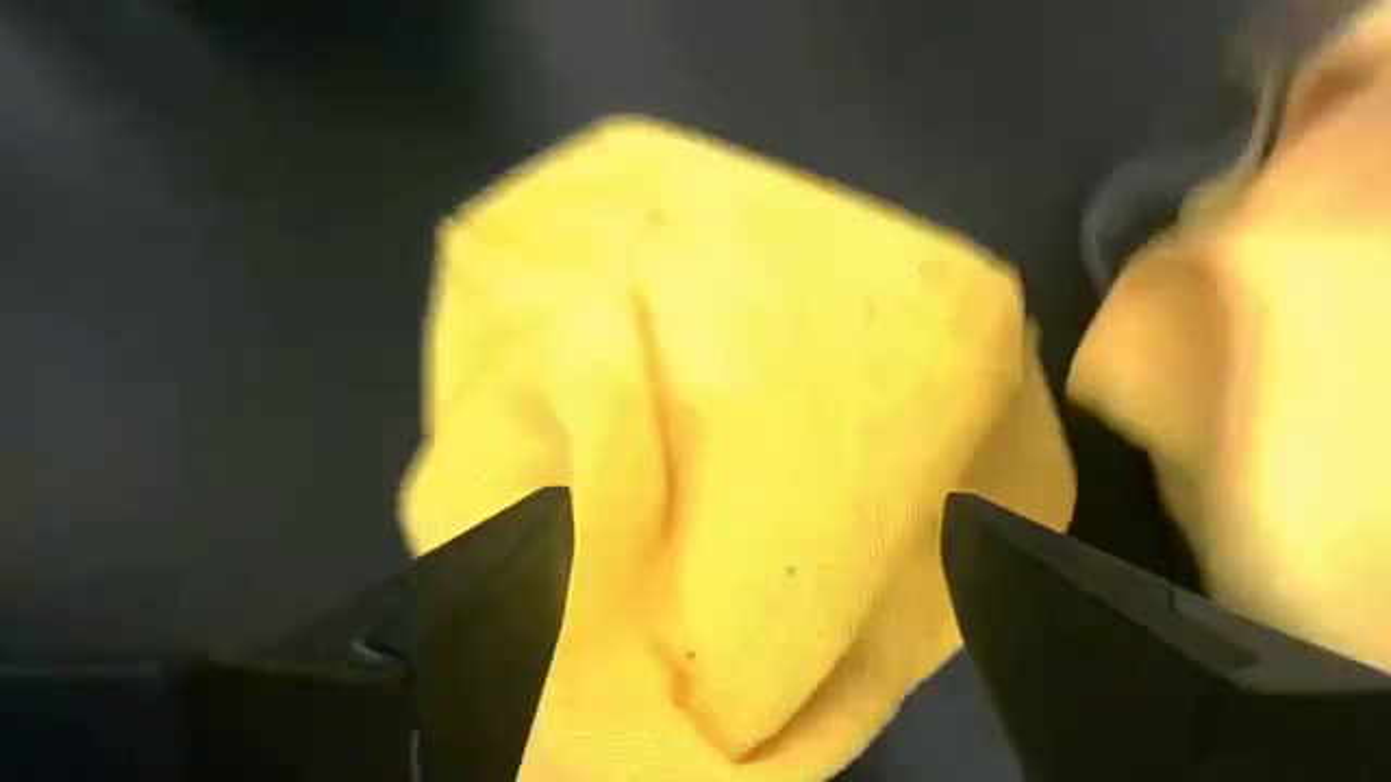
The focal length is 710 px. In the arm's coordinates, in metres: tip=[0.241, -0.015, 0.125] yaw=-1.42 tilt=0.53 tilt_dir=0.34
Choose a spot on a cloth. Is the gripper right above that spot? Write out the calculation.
Cloth: pixel (1229, 366)
Going straight down, the gripper lands at: (770, 511)
Gap right in the picture: about 0.087 m
Gap up in the picture: about 0.027 m
Picture right, in the arm's axes = (cos(yaw), sin(yaw)) = (cos(-1.42), sin(-1.42)) = (0.150, -0.989)
Picture up, in the arm's axes = (-sin(yaw), cos(yaw)) = (0.989, 0.150)
Move = gap right * picture right + gap up * picture up = 0.087 * (0.150, -0.989) + 0.027 * (0.989, 0.150) = (0.040, -0.082) m
Target = tip + move = (0.241, -0.015) + (0.040, -0.082) = (0.281, -0.097) m
Length of the move = sqrt(0.040^2 + (-0.082)^2) = 0.091 m
Lined up (within 0.02 m)? 0.091 >= 0.02, so no
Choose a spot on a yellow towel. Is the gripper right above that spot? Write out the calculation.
Yellow towel: pixel (731, 350)
Going straight down, the gripper lands at: (770, 511)
Gap right in the picture: about -0.011 m
Gap up in the picture: about 0.048 m
Picture right, in the arm's axes = (cos(yaw), sin(yaw)) = (cos(-1.42), sin(-1.42)) = (0.150, -0.989)
Picture up, in the arm's axes = (-sin(yaw), cos(yaw)) = (0.989, 0.150)
Move = gap right * picture right + gap up * picture up = -0.011 * (0.150, -0.989) + 0.048 * (0.989, 0.150) = (0.046, 0.018) m
Target = tip + move = (0.241, -0.015) + (0.046, 0.018) = (0.287, 0.003) m
Length of the move = sqrt(0.046^2 + 0.018^2) = 0.049 m
Lined up (within 0.02 m)? 0.049 >= 0.02, so no
